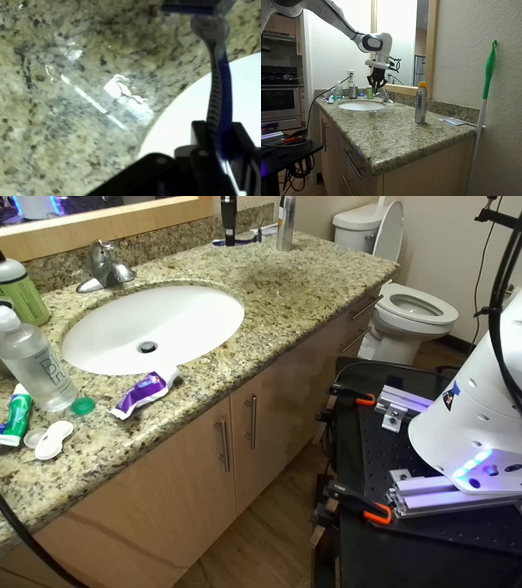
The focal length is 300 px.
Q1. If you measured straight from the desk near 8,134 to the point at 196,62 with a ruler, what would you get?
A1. The actual distance between the desk near 8,134 and the point at 196,62 is close to 17.3 centimetres.

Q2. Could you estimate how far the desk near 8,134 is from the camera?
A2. The desk near 8,134 appears at a camera distance of 26.8 centimetres.

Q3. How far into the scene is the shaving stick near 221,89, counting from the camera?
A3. The shaving stick near 221,89 lies at roughly 14.8 centimetres from the camera.

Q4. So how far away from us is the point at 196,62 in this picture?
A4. Seen from the camera, the point at 196,62 lies at a depth of 26.2 centimetres.

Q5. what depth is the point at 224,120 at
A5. The photo places the point at 224,120 at a depth of 14.6 centimetres.

